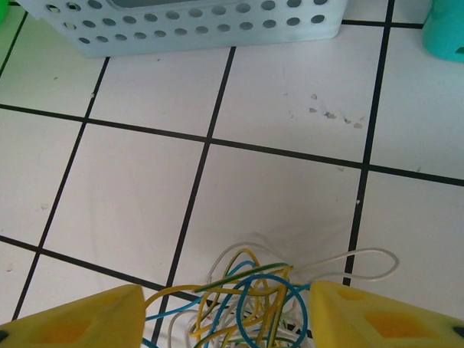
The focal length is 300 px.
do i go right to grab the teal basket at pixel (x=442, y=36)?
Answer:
Yes
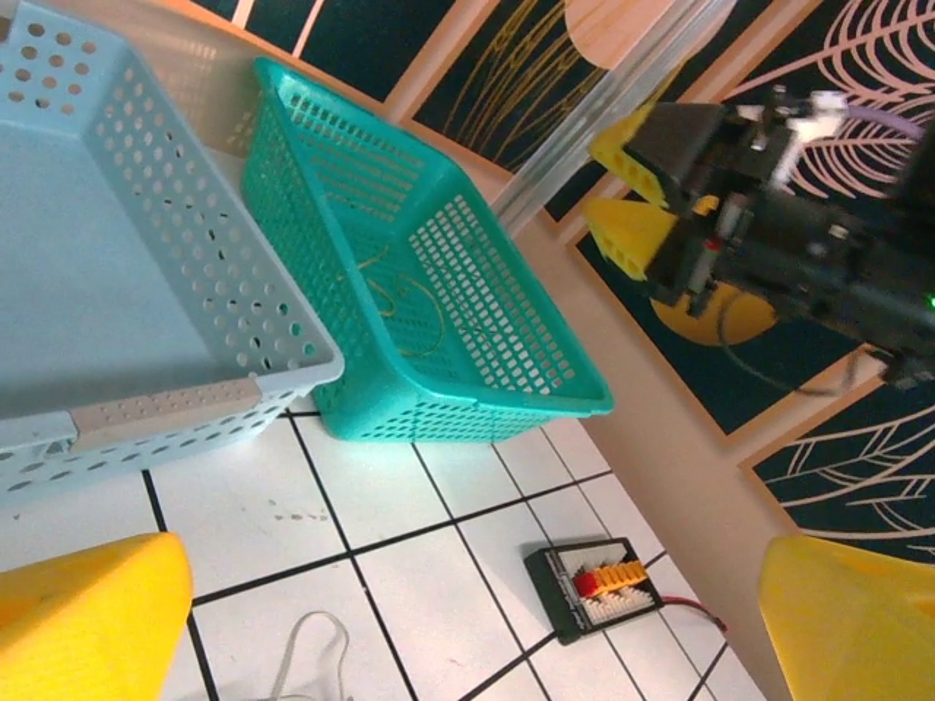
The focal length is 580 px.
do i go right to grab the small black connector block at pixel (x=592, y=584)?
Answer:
Yes
